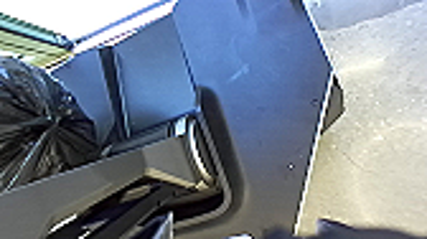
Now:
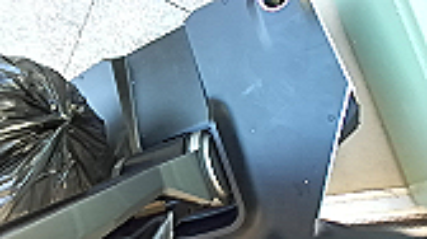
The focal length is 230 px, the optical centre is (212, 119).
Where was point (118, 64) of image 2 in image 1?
[105, 53]
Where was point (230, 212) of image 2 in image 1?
[216, 197]
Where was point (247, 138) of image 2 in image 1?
[233, 123]
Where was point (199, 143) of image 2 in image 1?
[184, 128]
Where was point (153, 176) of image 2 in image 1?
[136, 156]
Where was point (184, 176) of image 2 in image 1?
[168, 159]
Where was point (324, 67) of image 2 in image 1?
[308, 52]
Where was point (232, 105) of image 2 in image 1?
[218, 91]
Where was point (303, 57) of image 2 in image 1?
[288, 42]
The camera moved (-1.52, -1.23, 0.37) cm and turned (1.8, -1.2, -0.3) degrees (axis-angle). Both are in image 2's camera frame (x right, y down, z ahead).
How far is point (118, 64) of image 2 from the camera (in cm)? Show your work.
Match in image 1: (105, 53)
Lens distortion: small
Without the rotation = (105, 53) rotated by (-1.8, 1.2, 0.3) degrees = (112, 61)
Parallax in x = 112 − 118 = -6 px, too small to triangulate
Depth ≈ 55.0 cm
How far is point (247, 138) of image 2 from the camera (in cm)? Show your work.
Match in image 1: (233, 123)
Lens distortion: small
Without the rotation = (233, 123) rotated by (-1.8, 1.2, 0.3) degrees = (238, 130)
Parallax in x = 238 − 247 = -9 px, too small to triangulate
Depth ≈ 38.3 cm
